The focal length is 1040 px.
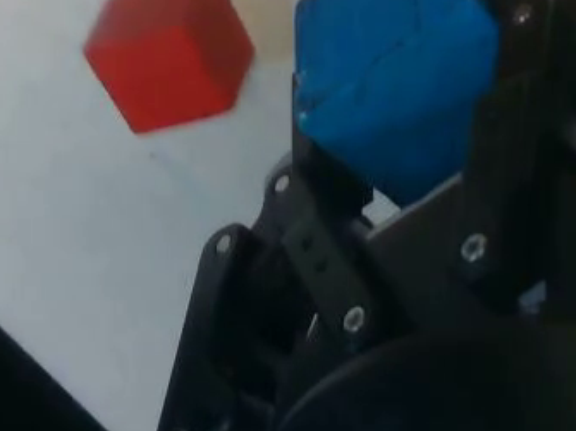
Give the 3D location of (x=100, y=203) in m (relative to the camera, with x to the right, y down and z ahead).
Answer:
(-0.101, -0.007, 0.566)

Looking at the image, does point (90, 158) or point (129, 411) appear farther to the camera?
point (129, 411)

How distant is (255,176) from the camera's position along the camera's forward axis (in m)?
0.53

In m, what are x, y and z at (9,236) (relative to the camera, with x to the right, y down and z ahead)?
(-0.158, 0.012, 0.597)

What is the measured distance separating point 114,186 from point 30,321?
0.471 ft

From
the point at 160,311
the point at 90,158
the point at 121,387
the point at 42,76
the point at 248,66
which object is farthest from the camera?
the point at 121,387

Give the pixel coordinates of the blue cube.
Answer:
(399, 43)

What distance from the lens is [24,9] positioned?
0.48m

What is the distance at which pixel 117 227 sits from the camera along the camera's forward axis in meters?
0.58

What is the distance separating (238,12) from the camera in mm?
463

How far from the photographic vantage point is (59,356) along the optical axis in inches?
26.49

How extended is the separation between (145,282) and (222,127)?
0.13m

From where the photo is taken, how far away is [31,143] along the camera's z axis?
0.54 metres

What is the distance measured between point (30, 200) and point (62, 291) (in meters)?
0.07

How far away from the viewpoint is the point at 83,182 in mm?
556

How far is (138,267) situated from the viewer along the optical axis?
0.60 m

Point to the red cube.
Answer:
(171,47)

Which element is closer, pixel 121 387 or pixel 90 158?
pixel 90 158

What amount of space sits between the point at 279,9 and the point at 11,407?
18.27 inches
